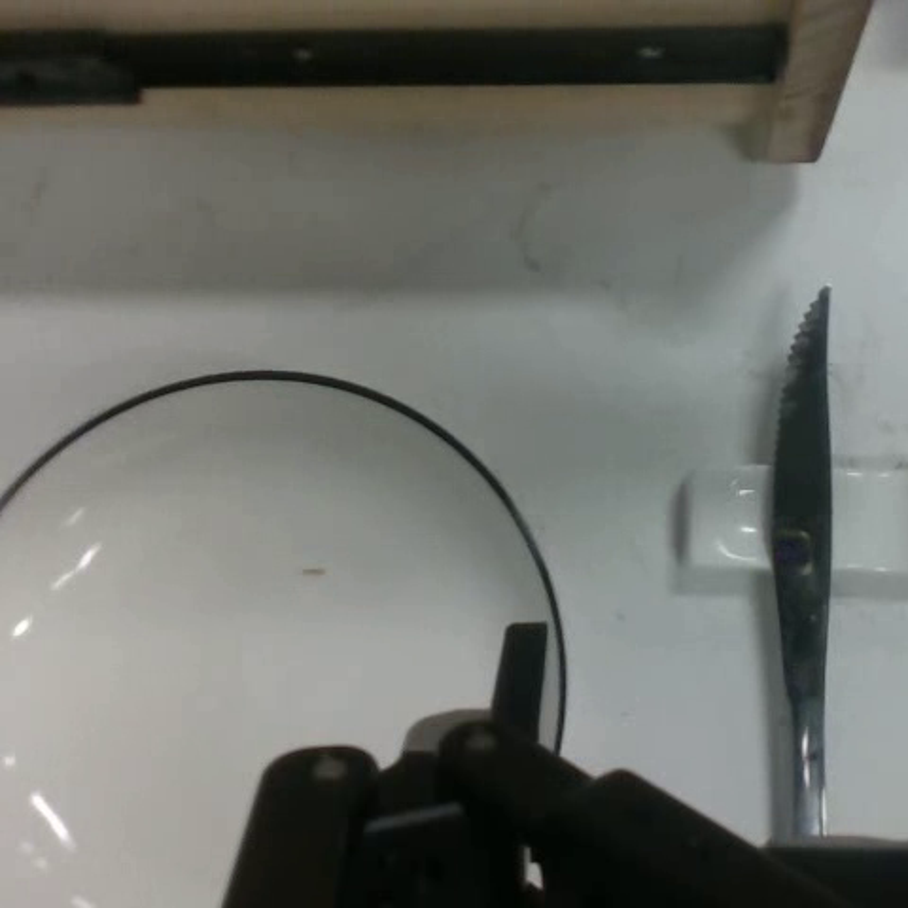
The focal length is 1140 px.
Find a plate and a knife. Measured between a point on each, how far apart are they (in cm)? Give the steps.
Plate: pixel (227, 623), depth ≈ 33.0 cm
Knife: pixel (799, 566), depth ≈ 30.8 cm
Offset in the image plane ≈ 16.2 cm
Depth offset = 33.0 - 30.8 = 2.2 cm
Distance = sqrt(offset in the image plane^2 + depth offset^2) = sqrt(16.2^2 + 2.2^2) = 16.3 cm
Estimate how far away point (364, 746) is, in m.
0.32
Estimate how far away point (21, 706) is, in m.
0.33
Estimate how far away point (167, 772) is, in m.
0.32
